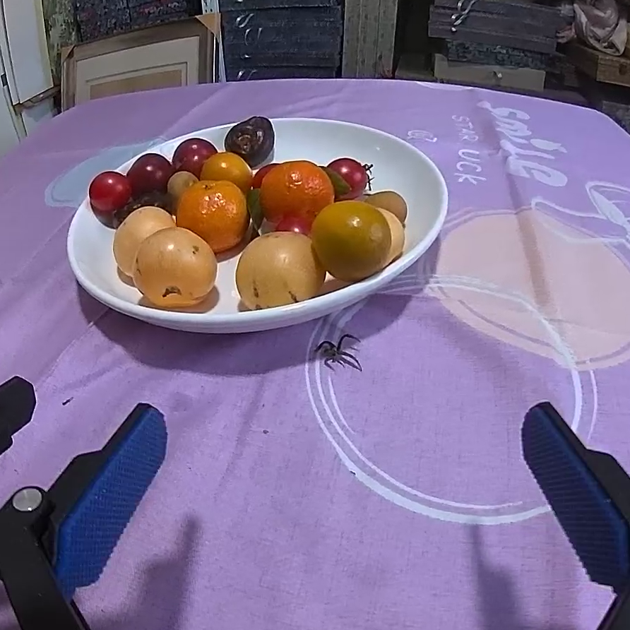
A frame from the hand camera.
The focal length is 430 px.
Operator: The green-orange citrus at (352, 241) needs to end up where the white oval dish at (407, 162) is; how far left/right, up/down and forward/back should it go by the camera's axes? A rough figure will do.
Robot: Right 44mm; up 73mm; forward 120mm
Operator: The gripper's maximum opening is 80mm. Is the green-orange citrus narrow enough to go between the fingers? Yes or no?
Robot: Yes
